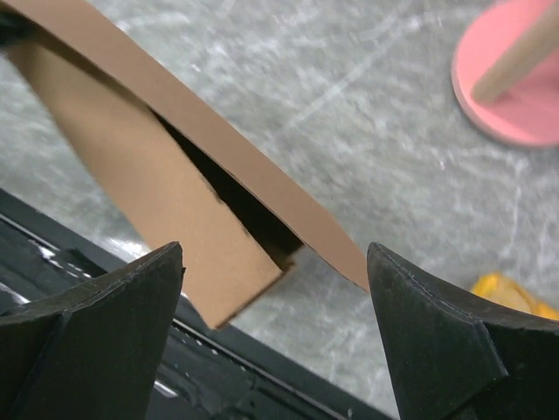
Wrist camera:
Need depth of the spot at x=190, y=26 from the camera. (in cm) 45 cm
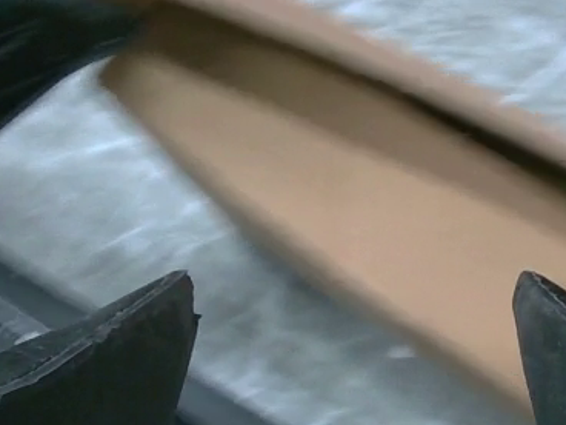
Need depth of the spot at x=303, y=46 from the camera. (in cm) 21 cm
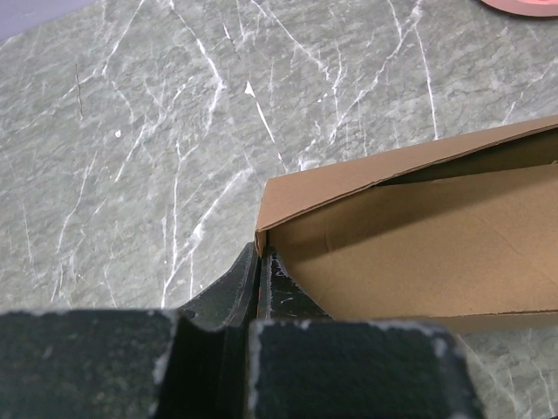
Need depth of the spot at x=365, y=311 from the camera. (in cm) 14 cm
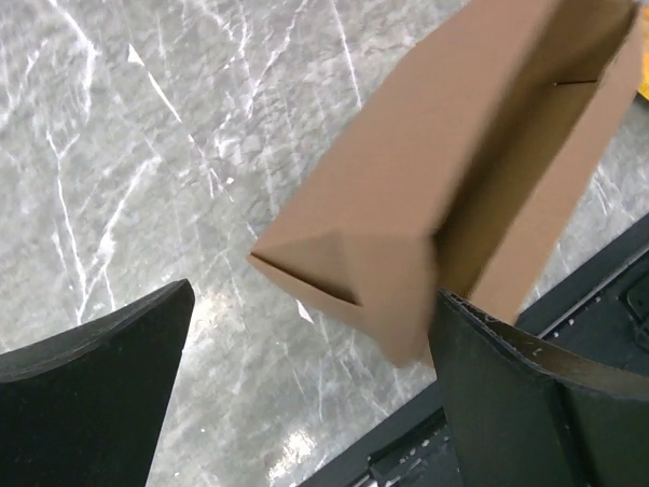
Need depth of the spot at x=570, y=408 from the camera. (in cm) 6 cm
